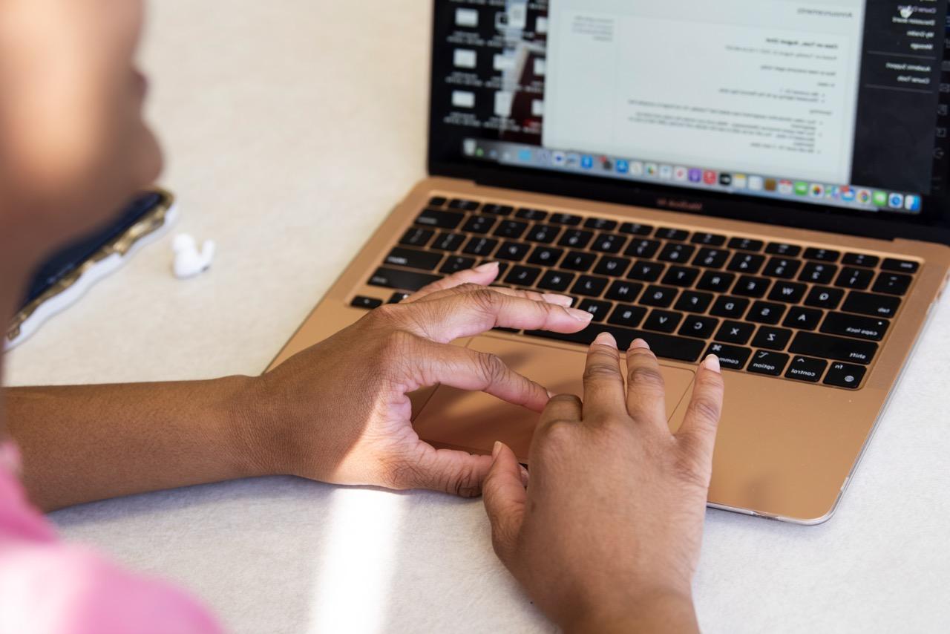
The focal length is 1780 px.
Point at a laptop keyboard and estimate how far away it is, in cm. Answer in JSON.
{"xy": [672, 285], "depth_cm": 92.5}
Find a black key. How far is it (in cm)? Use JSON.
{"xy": [629, 335], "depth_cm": 89.0}
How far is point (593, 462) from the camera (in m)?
0.762
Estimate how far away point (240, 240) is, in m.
1.044
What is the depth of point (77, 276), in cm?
99.5
